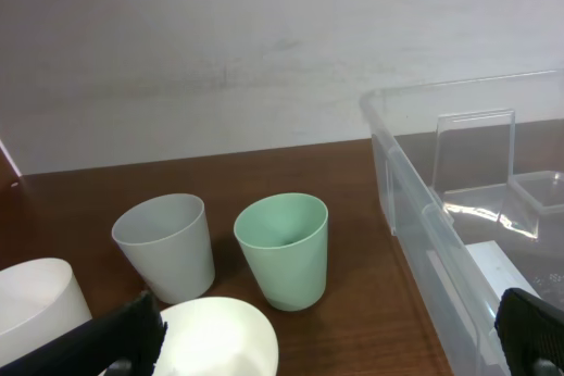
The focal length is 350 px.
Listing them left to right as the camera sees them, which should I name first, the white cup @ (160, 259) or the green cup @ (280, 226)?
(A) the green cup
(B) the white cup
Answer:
(B) the white cup
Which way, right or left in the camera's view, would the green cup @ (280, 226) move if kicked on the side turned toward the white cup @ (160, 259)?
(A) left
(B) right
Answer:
(B) right
